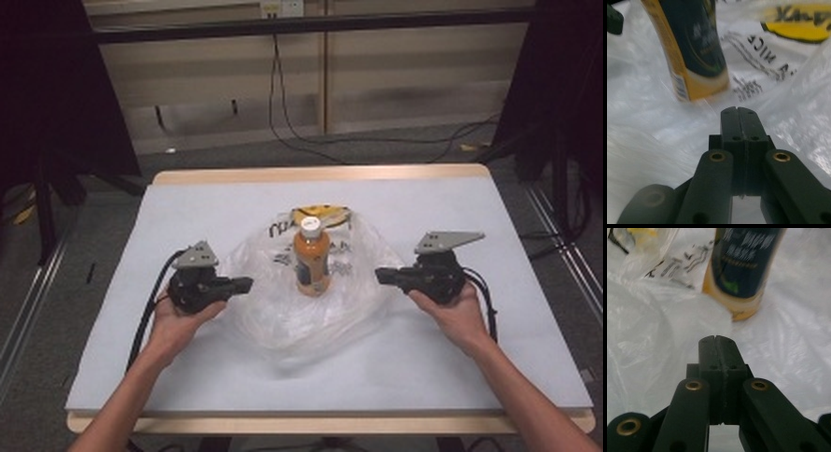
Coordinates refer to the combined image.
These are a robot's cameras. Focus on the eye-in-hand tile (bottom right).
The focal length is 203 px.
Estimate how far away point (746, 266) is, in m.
0.158
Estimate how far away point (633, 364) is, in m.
0.128
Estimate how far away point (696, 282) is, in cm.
23.8
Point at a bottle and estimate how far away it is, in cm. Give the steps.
Location: (742, 270)
Edge pixels: (711, 256), (766, 276)
Size in the image = sqrt((766 - 711)**2 + (276 - 256)**2) = 59 px
Real size ~ 5.0 cm
Distance from the camera = focal length * real size / size in the image = 203 * 5.0 / 59 = 17.2 cm
